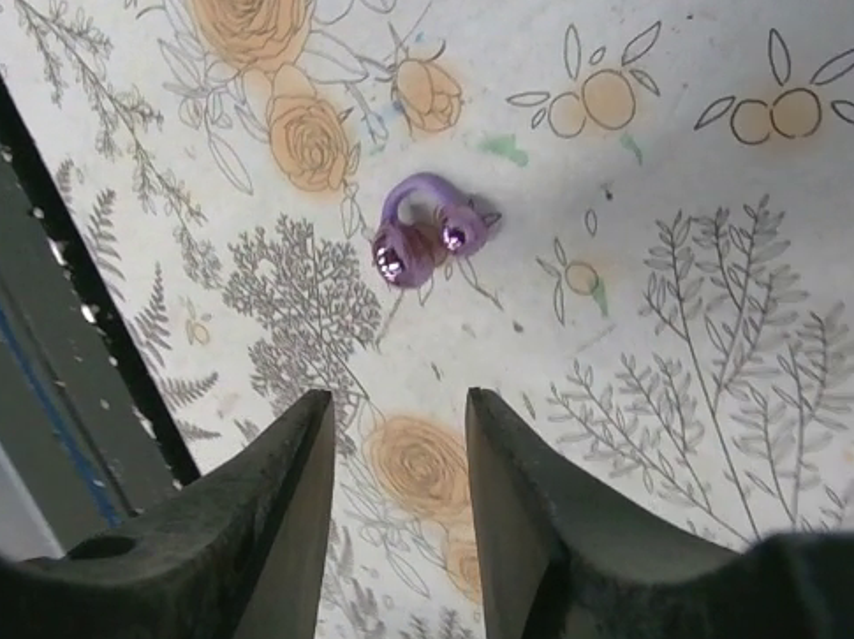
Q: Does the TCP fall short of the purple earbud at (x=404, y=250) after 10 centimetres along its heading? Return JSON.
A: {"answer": false}
